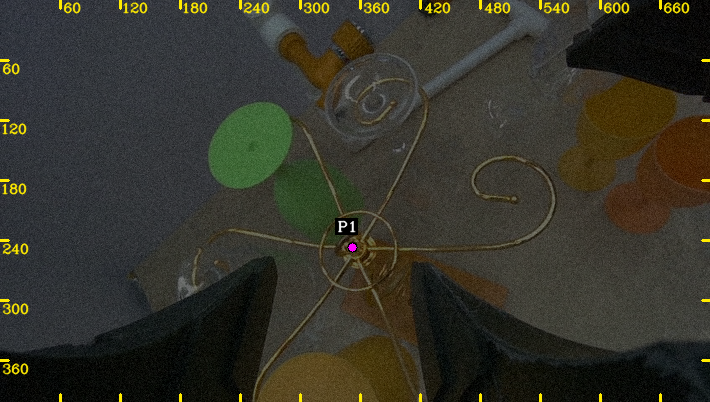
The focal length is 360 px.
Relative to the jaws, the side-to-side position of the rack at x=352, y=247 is 0.1 inches to the right.
